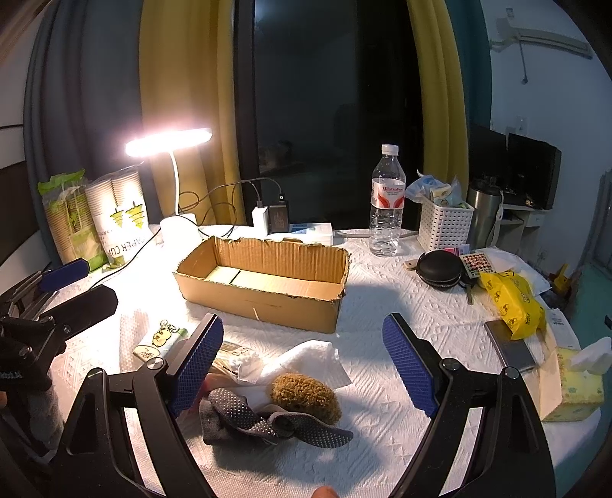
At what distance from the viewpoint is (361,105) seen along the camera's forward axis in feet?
2.627

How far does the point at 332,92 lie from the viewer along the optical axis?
30.10 inches

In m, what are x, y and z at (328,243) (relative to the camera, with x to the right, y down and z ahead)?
(0.058, -0.016, 0.521)

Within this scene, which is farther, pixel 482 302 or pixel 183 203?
pixel 183 203

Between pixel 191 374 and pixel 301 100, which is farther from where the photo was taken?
pixel 301 100

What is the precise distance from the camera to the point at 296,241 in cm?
39.5

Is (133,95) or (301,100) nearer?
(133,95)

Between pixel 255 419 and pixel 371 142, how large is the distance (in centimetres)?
98.1

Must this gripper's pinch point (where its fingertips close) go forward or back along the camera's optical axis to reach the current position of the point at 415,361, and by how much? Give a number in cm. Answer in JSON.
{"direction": "back", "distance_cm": 5.2}

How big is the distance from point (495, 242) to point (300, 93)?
0.811 m

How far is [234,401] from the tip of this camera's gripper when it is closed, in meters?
0.132

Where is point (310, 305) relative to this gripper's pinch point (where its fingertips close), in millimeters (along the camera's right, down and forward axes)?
(8, 28, 147)

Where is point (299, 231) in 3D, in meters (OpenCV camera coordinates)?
(-0.007, -0.043, 0.535)

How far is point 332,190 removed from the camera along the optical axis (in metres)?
0.950

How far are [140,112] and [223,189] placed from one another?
388 mm

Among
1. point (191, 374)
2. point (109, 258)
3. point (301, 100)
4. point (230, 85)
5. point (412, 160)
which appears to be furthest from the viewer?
point (412, 160)

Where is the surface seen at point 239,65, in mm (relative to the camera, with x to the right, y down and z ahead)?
(-232, -679, 648)

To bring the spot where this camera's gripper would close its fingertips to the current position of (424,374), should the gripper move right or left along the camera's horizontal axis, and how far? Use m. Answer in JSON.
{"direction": "right", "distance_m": 0.043}

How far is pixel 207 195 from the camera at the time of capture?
687mm

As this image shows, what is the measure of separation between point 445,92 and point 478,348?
957 mm

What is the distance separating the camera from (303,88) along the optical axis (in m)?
0.743

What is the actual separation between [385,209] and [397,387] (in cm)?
31.4

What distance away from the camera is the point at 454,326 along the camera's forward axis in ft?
0.933

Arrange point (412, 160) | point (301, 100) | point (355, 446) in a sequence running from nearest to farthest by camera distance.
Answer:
point (355, 446)
point (301, 100)
point (412, 160)

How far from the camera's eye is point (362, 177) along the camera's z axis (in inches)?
36.98

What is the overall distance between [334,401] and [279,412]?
0.051 metres

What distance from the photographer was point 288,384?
19.2cm
